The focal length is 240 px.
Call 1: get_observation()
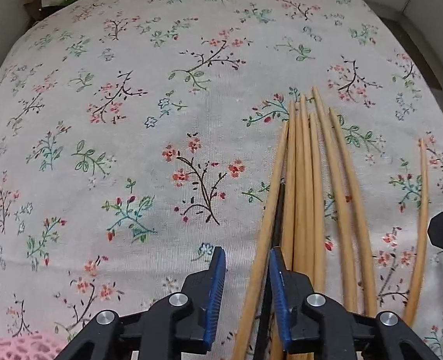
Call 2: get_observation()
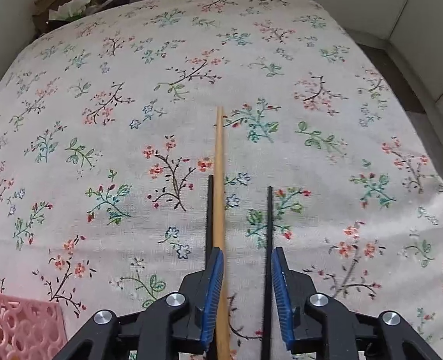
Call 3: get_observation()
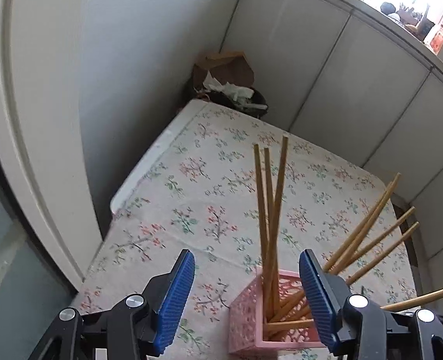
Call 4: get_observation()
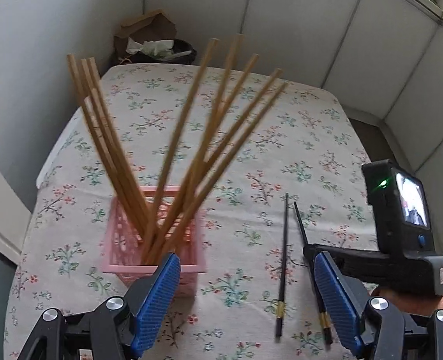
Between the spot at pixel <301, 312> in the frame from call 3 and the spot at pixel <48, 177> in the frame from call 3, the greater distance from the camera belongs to the spot at pixel <301, 312> in the frame from call 3.
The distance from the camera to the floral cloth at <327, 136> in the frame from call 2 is 18.3 cm.
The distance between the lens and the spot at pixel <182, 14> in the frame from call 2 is 27.7 cm.
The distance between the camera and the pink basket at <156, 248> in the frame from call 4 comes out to 19.9 cm.
